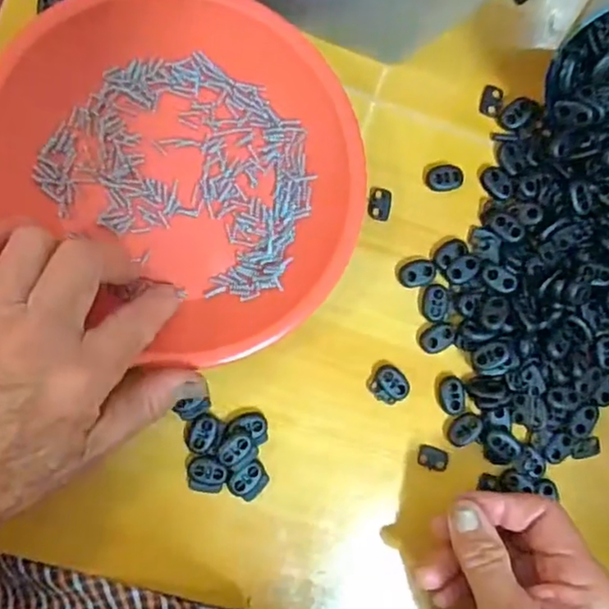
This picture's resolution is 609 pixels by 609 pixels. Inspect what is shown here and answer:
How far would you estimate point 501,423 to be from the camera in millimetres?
361

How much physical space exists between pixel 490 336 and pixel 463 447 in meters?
0.067

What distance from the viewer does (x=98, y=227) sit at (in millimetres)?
329

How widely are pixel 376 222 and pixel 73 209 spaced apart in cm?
16.6

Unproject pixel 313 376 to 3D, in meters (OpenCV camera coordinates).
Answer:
(0.005, 0.041, 0.352)

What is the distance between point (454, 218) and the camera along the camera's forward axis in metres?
0.367

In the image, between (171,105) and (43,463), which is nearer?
(43,463)

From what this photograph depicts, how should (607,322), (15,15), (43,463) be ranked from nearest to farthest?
(43,463) → (15,15) → (607,322)

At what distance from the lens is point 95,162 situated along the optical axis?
331 millimetres

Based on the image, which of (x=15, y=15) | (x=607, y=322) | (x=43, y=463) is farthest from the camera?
(x=607, y=322)

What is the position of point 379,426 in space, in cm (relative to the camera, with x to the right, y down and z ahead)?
(4.3, 6.9, 35.5)

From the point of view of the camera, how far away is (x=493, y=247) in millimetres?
364

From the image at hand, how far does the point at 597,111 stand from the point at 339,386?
0.210 metres

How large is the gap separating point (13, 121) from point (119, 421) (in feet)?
0.521

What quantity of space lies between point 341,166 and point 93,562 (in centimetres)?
25.0

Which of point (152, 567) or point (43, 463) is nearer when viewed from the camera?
point (43, 463)

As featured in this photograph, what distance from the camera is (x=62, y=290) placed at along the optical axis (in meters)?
0.268

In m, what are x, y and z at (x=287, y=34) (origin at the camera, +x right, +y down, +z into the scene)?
(-0.009, -0.145, 0.334)

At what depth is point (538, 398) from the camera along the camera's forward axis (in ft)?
1.170

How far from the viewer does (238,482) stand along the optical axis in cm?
33.6

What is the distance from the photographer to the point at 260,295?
0.337 meters

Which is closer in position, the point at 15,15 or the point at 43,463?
the point at 43,463

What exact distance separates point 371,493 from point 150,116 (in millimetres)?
243
